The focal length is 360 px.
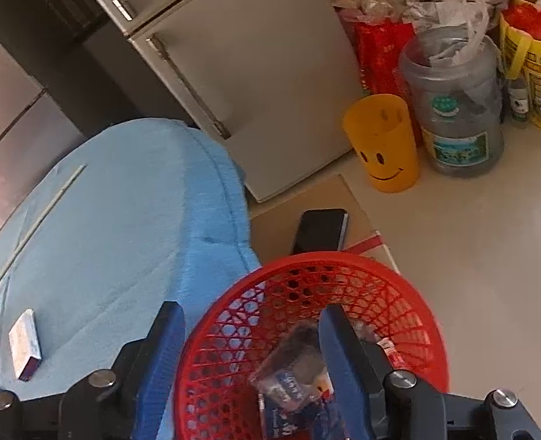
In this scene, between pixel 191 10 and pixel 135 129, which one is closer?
pixel 135 129

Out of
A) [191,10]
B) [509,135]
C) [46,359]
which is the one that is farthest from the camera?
[509,135]

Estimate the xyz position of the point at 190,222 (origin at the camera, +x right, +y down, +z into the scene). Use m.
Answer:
(-0.084, 0.003, 0.369)

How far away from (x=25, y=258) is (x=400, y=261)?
849mm

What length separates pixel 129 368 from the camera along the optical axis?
0.082m

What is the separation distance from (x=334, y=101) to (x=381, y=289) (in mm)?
857

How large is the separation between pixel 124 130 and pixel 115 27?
0.902 metres

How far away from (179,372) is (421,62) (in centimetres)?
87.3

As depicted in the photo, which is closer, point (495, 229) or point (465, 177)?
point (495, 229)

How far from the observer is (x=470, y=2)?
0.757m

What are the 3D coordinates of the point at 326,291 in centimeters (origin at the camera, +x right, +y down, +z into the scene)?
(5.6, 7.1, 34.6)

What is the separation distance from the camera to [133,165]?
0.530m

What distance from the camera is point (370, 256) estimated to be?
44.9cm

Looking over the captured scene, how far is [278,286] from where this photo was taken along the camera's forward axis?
1.146 ft

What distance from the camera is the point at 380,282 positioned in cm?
29.0

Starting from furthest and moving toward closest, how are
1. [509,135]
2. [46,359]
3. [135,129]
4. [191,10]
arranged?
[509,135]
[191,10]
[135,129]
[46,359]

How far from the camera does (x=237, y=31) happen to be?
813 millimetres

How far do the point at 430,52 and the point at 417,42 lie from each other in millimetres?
44

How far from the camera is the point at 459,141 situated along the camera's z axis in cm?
81.1

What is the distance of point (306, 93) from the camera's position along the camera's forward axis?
98.8 cm

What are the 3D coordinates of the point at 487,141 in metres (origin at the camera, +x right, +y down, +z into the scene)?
(0.570, -0.200, 0.799)

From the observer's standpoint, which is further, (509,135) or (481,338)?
(509,135)

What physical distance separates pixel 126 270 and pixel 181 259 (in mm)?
81
